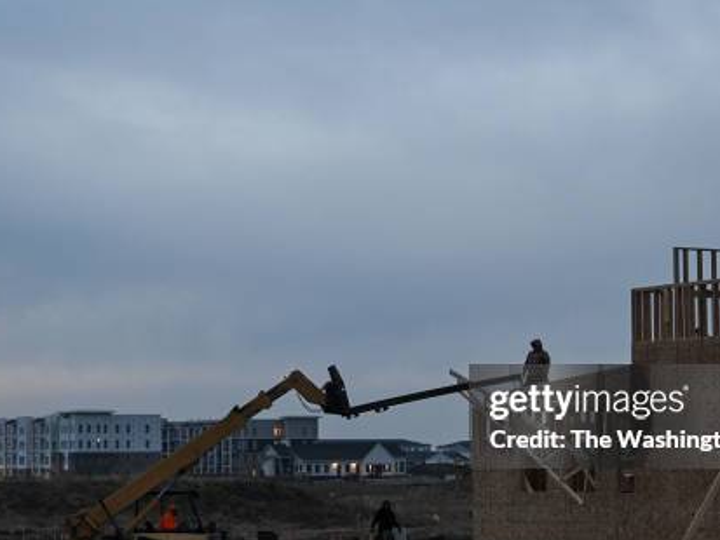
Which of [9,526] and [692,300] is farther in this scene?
[9,526]

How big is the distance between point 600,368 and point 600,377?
184 mm

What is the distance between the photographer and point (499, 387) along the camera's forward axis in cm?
3616

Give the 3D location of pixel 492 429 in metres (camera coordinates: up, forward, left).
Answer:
(-3.44, 37.46, -2.86)

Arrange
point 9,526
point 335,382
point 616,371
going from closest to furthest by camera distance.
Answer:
point 335,382 → point 616,371 → point 9,526

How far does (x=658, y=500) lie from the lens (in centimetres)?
3314

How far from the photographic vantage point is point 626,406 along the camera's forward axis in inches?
1360

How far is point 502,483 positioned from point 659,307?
5.81 meters

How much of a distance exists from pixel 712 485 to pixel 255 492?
48849 millimetres

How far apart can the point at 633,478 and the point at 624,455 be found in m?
0.49

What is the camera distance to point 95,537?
102ft

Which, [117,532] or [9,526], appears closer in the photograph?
[117,532]

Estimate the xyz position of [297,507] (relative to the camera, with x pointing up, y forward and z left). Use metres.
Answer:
(-10.36, 75.68, 2.73)

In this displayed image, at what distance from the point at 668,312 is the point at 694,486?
3535 mm

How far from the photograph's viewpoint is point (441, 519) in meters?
72.9

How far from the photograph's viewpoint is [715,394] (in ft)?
105

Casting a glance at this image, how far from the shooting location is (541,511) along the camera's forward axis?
119ft

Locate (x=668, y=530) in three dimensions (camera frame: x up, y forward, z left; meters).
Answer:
(-4.94, 32.88, -5.85)

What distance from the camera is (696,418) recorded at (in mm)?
32195

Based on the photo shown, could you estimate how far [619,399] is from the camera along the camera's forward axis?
3474cm

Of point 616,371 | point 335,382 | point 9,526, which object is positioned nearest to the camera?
point 335,382

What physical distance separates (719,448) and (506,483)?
21.6ft

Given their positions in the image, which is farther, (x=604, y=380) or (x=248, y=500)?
(x=248, y=500)
